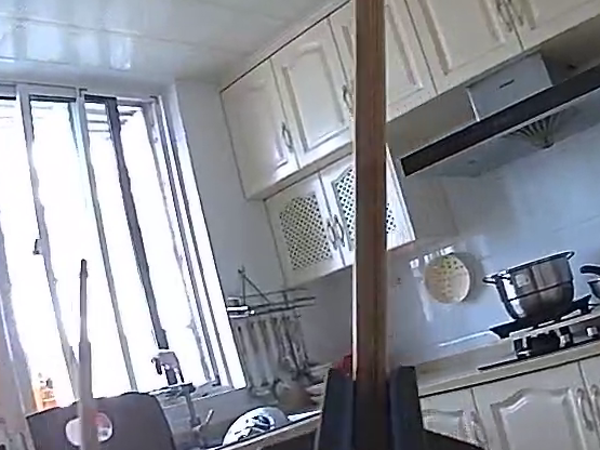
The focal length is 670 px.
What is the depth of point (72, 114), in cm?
260.8
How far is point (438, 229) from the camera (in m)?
2.707
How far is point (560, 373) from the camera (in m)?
1.983
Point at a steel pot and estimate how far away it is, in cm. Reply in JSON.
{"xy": [537, 289], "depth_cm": 227.8}
